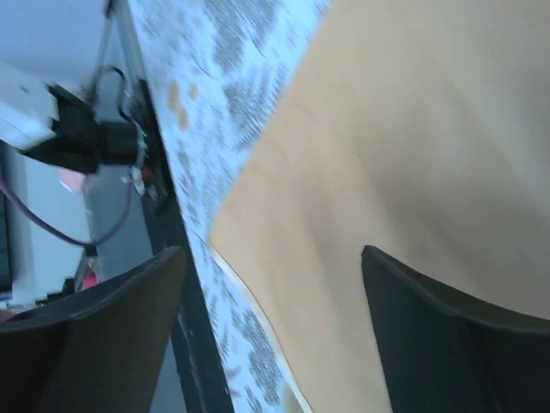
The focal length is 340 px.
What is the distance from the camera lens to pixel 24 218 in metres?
2.029

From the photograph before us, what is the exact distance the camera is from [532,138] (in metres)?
0.135

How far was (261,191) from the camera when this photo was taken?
0.272m

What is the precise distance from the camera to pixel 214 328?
0.357m

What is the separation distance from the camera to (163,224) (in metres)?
0.456

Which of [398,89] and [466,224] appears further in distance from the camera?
[398,89]

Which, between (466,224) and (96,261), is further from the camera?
(96,261)

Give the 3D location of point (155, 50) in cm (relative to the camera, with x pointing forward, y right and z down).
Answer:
(44.8, -16.1, -21.4)

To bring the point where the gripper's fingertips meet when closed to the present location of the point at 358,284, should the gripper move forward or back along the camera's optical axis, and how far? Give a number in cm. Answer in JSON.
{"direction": "forward", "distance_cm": 5.7}

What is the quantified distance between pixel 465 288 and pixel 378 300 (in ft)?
0.189

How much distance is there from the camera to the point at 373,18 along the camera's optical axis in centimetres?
18.8

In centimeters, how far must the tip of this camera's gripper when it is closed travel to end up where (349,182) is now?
8.3

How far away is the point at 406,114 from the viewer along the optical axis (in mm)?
176

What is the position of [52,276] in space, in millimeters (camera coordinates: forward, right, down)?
(2014, -1341, 399)

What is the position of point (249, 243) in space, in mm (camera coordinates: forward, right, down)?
(289, -22, 29)

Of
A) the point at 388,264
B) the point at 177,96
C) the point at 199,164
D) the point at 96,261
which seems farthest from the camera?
the point at 96,261

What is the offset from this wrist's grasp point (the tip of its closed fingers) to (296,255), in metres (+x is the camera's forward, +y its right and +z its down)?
(0.098, 0.017, 0.013)

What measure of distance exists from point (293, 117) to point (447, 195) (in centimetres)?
12.1

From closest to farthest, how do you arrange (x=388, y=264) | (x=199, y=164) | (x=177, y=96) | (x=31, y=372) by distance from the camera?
(x=31, y=372) → (x=388, y=264) → (x=199, y=164) → (x=177, y=96)

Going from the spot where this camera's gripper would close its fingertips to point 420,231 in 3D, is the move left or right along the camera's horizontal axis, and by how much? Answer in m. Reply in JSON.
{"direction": "right", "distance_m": 0.076}

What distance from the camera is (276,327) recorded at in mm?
272

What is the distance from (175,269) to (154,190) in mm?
346

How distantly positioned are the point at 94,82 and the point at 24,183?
5.716 feet

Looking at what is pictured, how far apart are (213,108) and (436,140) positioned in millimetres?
230

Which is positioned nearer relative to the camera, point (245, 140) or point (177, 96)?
point (245, 140)

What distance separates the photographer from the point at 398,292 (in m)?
0.109

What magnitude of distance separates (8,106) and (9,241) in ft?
6.865
